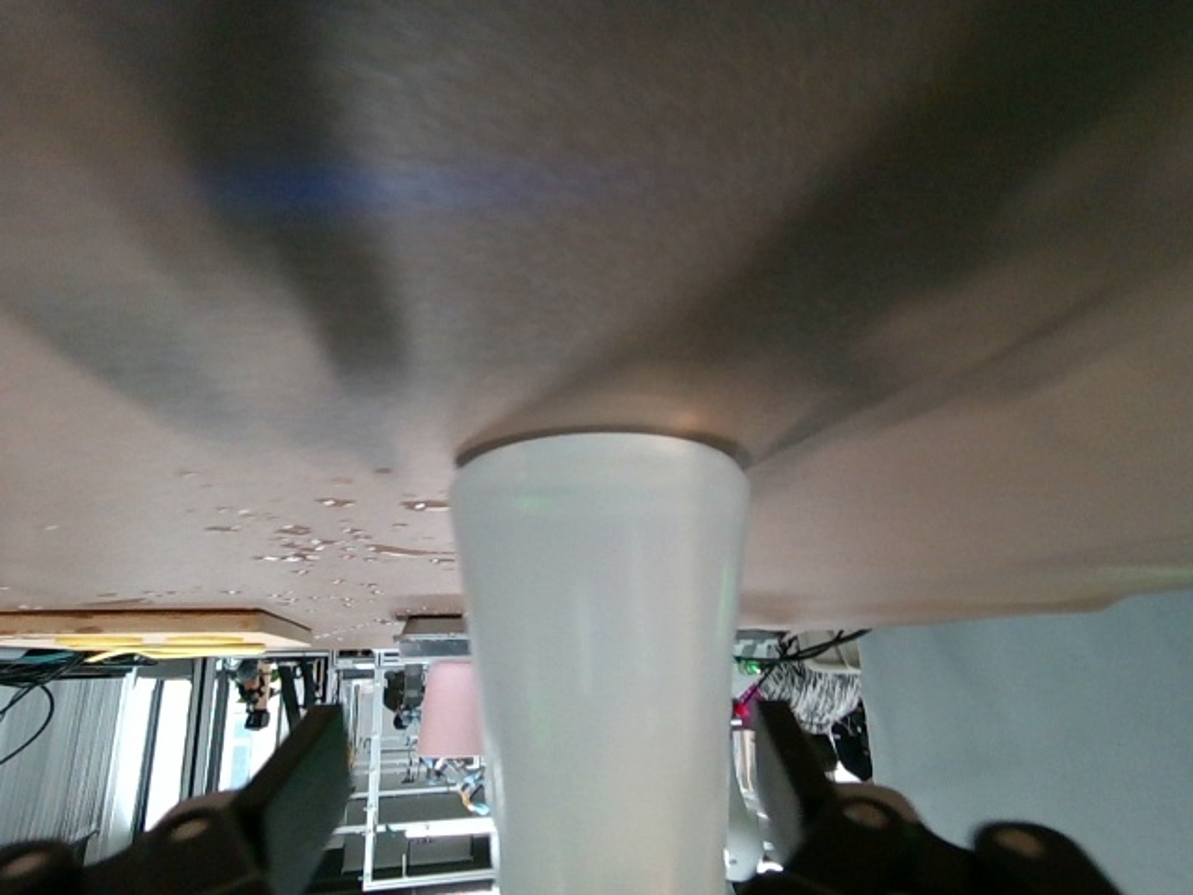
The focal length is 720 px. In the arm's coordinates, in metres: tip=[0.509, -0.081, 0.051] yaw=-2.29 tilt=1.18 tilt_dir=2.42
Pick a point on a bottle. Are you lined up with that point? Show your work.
Bottle: at (597, 634)
Where the gripper would land, going straight down: (554, 475)
Offset right in the image ≈ 0.010 m
Offset up in the image ≈ 0.026 m (as if seen from straight overhead; perspective puts the point's pixel below the landing spot)
Image right, in the arm's axes = (cos(yaw), sin(yaw)) = (cos(-2.29), sin(-2.29)) = (-0.659, -0.752)
Image up, in the arm's axes = (-sin(yaw), cos(yaw)) = (0.752, -0.659)
Move = offset right × image right + offset up × image up = 0.010 × (-0.659, -0.752) + 0.026 × (0.752, -0.659) = (0.013, -0.025) m
Target = tip + move = (0.509, -0.081) + (0.013, -0.025) = (0.522, -0.106) m
Distance to move = √(0.013² + (-0.025)²) = 0.028 m
Lined up (within 0.02 m)? 0.028 ≥ 0.02, so no
